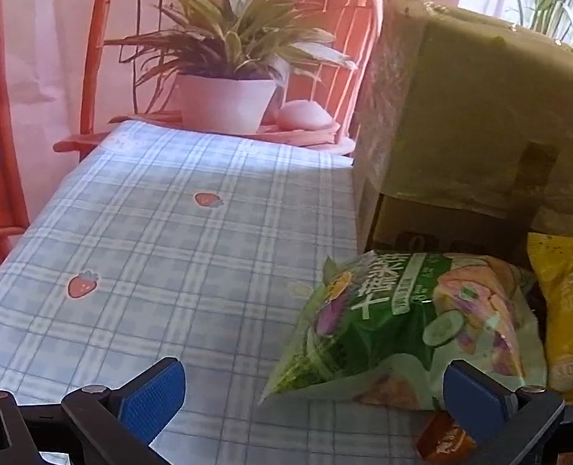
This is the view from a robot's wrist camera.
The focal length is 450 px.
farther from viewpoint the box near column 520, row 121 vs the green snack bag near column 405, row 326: the box
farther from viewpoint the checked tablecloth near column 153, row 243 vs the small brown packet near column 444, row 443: the checked tablecloth
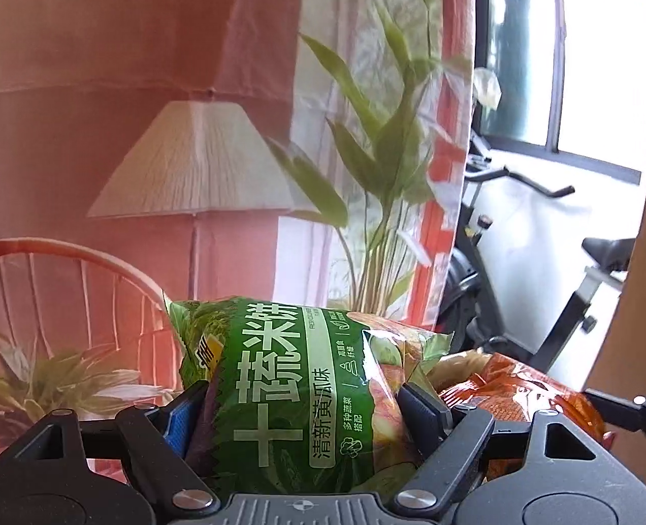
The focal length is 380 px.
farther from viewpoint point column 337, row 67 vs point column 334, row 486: point column 337, row 67
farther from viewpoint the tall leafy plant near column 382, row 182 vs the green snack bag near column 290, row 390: the tall leafy plant
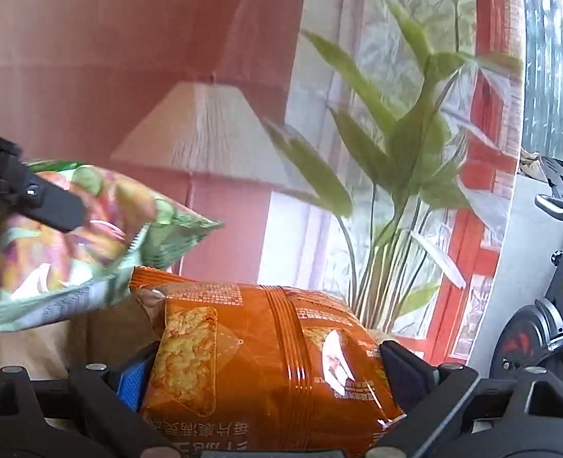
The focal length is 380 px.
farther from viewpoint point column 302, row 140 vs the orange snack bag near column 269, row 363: point column 302, row 140
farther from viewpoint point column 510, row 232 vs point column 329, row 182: point column 510, row 232
